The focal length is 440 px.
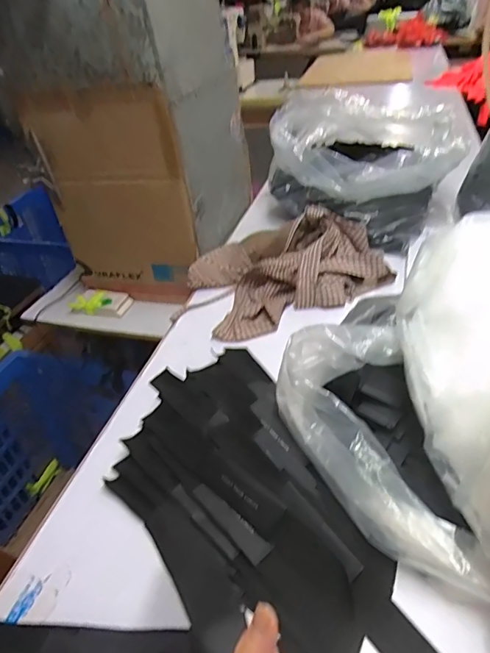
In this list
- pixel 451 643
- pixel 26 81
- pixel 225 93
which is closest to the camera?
pixel 451 643

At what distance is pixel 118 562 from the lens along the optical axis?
467 millimetres

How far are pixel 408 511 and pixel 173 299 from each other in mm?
707

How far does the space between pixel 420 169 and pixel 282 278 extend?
0.36m

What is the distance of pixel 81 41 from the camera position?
70.3cm

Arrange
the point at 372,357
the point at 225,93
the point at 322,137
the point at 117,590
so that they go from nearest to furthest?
the point at 117,590 < the point at 372,357 < the point at 225,93 < the point at 322,137

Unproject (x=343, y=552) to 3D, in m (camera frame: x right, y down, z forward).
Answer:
(0.094, 0.216, 0.423)

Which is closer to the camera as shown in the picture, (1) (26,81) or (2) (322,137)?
(1) (26,81)

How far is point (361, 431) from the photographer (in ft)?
1.52

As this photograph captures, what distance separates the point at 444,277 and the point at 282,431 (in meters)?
0.25

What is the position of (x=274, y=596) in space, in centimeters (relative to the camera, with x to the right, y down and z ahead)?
(2.8, 25.1, 41.3)

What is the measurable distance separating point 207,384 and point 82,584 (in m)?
0.26

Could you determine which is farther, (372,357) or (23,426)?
(23,426)

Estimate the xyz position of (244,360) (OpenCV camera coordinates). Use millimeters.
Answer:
(-1, 52, 673)

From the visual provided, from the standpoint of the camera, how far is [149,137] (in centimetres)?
74.9

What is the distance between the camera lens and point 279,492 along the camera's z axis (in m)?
0.46

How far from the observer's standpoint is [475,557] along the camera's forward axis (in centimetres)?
41.9

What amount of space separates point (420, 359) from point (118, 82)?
61.5 cm

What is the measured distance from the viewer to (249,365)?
65.6cm

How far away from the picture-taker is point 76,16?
68.1cm

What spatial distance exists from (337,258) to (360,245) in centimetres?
6.1

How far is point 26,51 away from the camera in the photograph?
71.3cm

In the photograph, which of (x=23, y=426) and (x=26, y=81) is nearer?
(x=26, y=81)
